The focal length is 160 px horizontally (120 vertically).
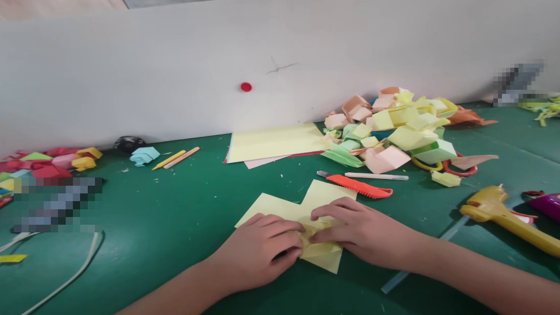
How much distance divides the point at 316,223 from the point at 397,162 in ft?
0.715

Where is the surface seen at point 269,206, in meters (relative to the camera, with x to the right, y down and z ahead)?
(-0.020, 0.128, 0.326)

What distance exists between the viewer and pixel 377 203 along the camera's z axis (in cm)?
30.9

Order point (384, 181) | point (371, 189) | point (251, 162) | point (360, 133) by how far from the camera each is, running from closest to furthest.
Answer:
point (371, 189) → point (384, 181) → point (360, 133) → point (251, 162)

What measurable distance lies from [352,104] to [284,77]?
0.269 m

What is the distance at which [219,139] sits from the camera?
1.875 feet

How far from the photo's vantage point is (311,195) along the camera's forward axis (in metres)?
0.337

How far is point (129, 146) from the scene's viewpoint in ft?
1.689

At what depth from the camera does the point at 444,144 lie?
346 mm

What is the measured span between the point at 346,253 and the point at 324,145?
1.073 feet

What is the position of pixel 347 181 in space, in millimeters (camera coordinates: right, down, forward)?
(138, 65, 337)

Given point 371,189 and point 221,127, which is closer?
point 371,189

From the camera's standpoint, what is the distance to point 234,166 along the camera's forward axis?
44.2 cm

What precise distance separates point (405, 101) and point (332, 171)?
32.0 centimetres

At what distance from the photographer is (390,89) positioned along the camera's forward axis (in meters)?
0.467

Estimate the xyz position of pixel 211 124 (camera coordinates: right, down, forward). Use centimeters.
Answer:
(-24.6, -15.4, 58.0)

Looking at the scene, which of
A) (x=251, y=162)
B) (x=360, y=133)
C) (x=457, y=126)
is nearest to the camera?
(x=360, y=133)

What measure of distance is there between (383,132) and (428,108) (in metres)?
0.108

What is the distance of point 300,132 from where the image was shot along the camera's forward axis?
561 mm

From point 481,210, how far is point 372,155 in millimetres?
189

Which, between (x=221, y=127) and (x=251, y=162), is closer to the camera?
(x=251, y=162)

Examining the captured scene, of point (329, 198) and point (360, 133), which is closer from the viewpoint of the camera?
point (329, 198)

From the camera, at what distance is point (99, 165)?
1.723 ft
